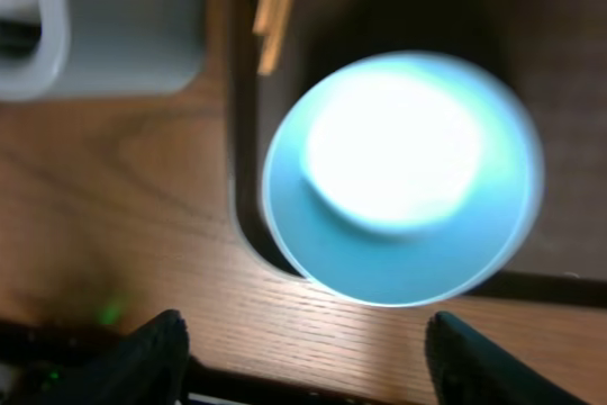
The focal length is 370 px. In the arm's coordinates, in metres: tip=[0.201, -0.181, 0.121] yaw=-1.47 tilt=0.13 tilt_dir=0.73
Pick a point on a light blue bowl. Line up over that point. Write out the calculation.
Light blue bowl: at (382, 270)
Where the gripper would land: (317, 189)
Error right in the picture ≈ 0.037 m
Error up in the picture ≈ -0.037 m
Picture right, in the arm's axes = (cos(yaw), sin(yaw)) = (cos(-1.47), sin(-1.47)) = (0.101, -0.995)
Picture up, in the arm's axes = (-sin(yaw), cos(yaw)) = (0.995, 0.101)
Move = error right × picture right + error up × picture up = 0.037 × (0.101, -0.995) + (-0.037) × (0.995, 0.101) = (-0.033, -0.041) m
Goal = tip + move = (0.201, -0.181) + (-0.033, -0.041) = (0.168, -0.222) m
Distance to move = √((-0.033)² + (-0.041)²) = 0.053 m
Already lined up (within 0.02 m)? 0.053 ≥ 0.02, so no
